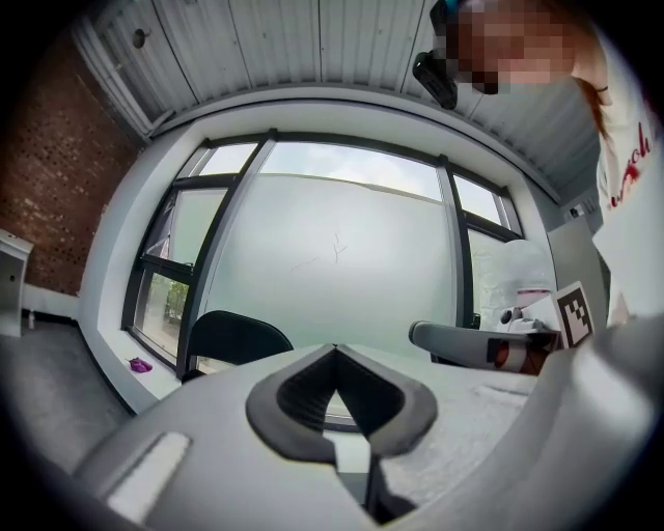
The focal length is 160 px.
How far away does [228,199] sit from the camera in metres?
0.930

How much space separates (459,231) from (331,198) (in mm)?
913

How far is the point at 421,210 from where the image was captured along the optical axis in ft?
3.359

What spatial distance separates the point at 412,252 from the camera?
0.940 metres

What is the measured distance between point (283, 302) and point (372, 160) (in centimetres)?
131.1

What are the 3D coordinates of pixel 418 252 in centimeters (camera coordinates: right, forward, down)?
(55.6, 94.1, -9.0)

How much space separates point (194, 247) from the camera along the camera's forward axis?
1.009 m

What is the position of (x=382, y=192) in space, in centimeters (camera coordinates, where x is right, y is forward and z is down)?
(36.1, 105.5, -54.3)

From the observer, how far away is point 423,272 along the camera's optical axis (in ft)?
2.983

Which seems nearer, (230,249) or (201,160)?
(230,249)

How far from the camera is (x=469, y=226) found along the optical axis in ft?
3.111

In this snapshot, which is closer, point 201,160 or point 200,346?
point 200,346

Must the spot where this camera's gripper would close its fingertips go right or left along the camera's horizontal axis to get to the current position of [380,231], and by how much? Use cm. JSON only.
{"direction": "right", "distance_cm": 29.7}

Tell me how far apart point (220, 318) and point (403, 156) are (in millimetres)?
1727

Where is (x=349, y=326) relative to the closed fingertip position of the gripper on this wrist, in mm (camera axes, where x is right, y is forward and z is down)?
(82, 724, 279)

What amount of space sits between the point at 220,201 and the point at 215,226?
0.395m

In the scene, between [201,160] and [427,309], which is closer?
[427,309]

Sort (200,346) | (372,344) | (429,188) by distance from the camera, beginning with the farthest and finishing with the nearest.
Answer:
1. (429,188)
2. (372,344)
3. (200,346)

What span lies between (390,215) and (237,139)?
5.739 feet

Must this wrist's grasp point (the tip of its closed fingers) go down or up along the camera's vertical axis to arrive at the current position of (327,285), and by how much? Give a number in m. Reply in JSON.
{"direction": "down", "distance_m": 0.058}

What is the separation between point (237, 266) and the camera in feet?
3.016

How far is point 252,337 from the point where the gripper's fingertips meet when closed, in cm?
48.7

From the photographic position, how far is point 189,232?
104.2 cm

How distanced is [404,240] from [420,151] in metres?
0.999

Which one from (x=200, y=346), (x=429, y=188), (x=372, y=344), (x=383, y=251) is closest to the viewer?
(x=200, y=346)

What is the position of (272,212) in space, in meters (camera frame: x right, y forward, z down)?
(-0.420, 1.014, -0.377)

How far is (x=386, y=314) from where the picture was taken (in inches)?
33.42
